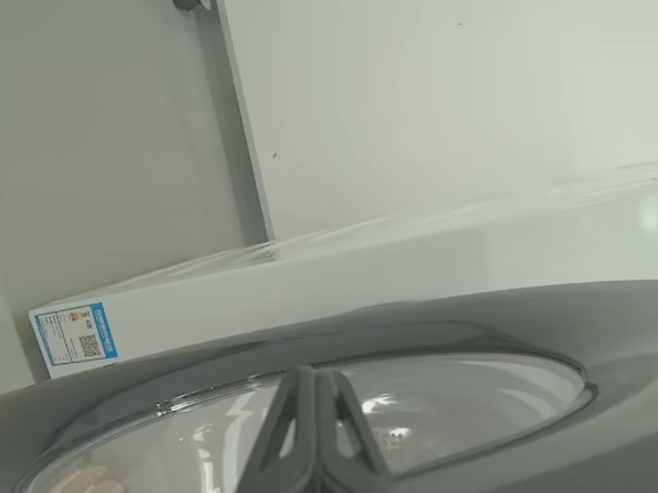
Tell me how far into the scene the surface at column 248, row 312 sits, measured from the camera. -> 54 centimeters
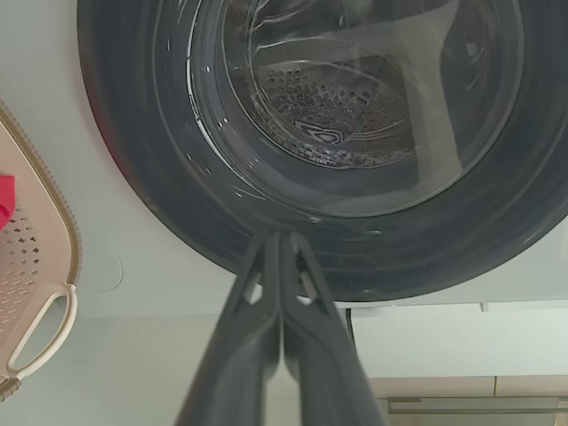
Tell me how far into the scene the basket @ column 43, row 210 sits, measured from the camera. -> 45 centimeters
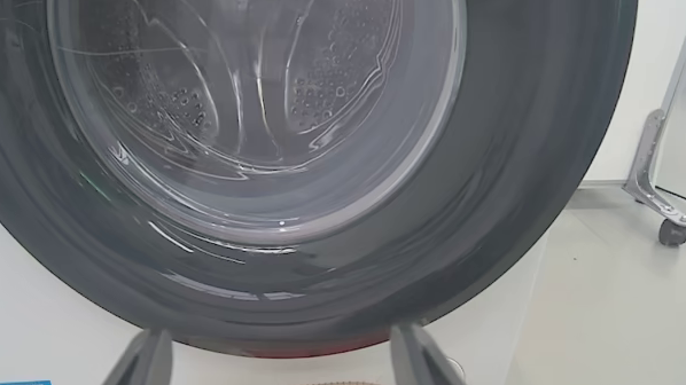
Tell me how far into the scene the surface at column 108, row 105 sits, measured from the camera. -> 45 centimeters
